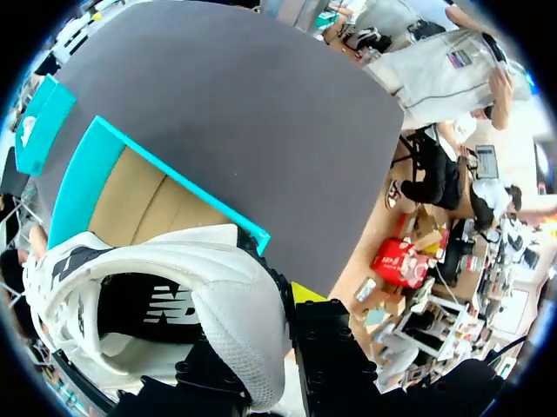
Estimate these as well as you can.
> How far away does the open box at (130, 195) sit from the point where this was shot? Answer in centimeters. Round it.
around 30 cm
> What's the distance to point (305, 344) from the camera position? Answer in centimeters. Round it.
around 6 cm
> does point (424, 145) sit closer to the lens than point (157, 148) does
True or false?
false
